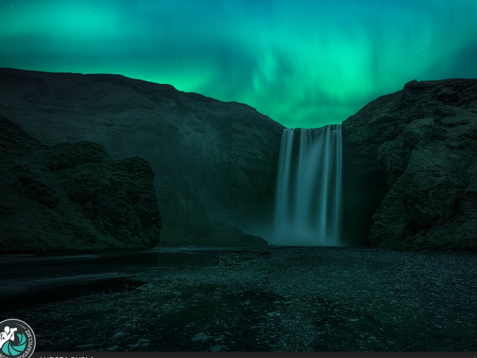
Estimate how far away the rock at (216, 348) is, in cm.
410.9
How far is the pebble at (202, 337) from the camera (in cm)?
444.1
